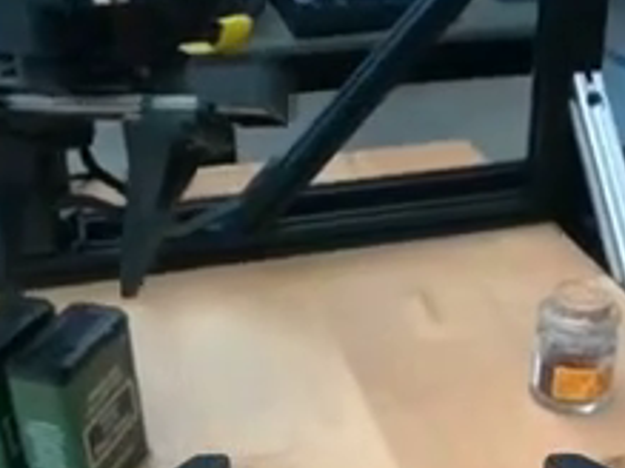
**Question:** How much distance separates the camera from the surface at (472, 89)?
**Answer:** 947 mm

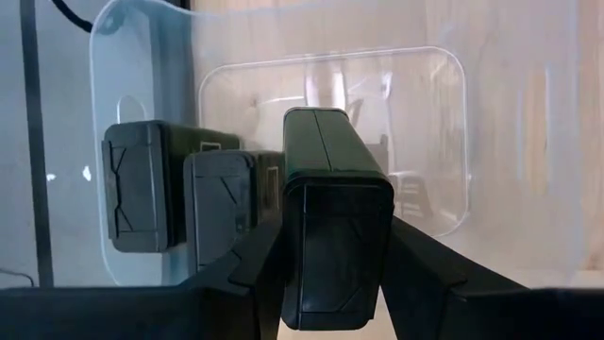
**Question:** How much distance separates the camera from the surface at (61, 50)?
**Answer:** 1182 mm

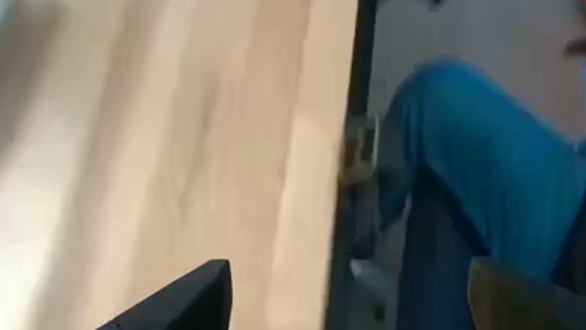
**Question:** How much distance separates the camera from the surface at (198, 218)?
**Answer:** 325 mm

